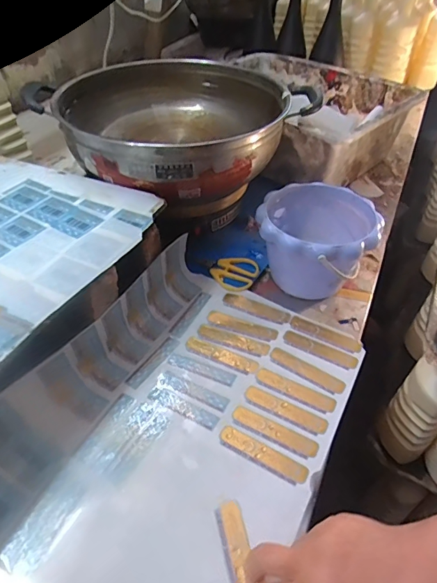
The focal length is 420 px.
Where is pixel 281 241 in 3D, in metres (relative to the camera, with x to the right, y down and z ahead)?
(0.078, -0.062, 0.524)

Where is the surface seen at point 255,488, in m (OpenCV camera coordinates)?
(0.036, 0.189, 0.407)

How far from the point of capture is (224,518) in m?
0.39

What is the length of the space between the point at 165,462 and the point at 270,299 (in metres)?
0.27

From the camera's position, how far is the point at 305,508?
392 mm

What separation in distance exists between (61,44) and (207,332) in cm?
97.6

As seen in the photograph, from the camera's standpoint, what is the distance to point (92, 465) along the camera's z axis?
0.42m

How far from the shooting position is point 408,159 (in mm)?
908

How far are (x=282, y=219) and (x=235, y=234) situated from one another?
88 millimetres

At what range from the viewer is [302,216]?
2.050ft

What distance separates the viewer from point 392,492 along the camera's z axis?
75.8 cm

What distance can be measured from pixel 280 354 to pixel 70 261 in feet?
0.89

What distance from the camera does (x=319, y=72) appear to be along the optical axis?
93.0cm

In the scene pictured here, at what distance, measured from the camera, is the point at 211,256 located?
0.65m

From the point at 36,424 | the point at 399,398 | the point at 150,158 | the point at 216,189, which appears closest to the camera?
the point at 36,424

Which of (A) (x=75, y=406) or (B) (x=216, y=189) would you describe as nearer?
(A) (x=75, y=406)

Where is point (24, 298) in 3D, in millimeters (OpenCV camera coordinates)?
(-187, 6, 410)

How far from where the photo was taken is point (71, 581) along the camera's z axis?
354 millimetres

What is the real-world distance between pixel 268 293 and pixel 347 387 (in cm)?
17.8

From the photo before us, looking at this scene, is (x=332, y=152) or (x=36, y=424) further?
(x=332, y=152)

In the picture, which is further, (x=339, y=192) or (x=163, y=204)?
(x=339, y=192)

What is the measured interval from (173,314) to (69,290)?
186 mm

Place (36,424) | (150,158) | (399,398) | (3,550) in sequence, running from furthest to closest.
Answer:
(399,398) → (150,158) → (36,424) → (3,550)
